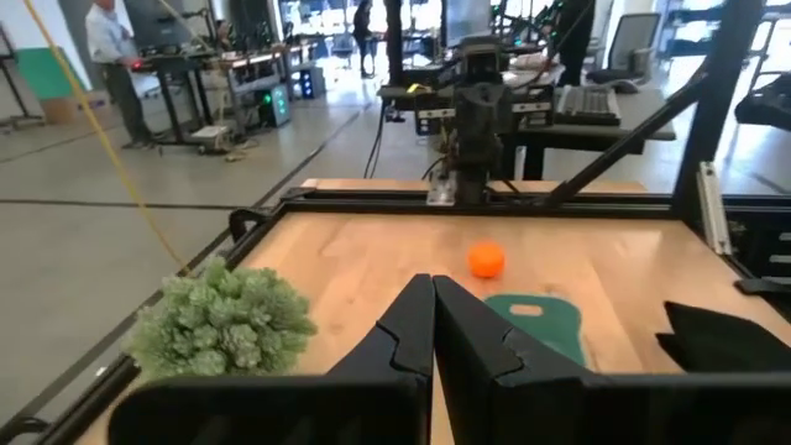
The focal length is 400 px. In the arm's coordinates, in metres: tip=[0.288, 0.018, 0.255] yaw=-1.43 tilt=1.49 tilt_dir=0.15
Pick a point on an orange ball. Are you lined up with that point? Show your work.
Orange ball: at (485, 255)
Going straight down, the gripper lands: below the image
Gap right in the image ≈ 0.096 m
Gap up in the image ≈ 0.388 m
Image right, in the arm's axes = (cos(yaw), sin(yaw)) = (cos(-1.43), sin(-1.43)) = (0.140, -0.990)
Image up, in the arm's axes = (-sin(yaw), cos(yaw)) = (0.990, 0.140)
Move = gap right × image right + gap up × image up = 0.096 × (0.140, -0.990) + 0.388 × (0.990, 0.140) = (0.398, -0.041) m
New position = tip + move = (0.288, 0.018) + (0.398, -0.041) = (0.686, -0.023) m
Length of the move = √(0.398² + (-0.041)²) = 0.400 m
Lined up (within 0.02 m)? 0.400 ≥ 0.02, so no
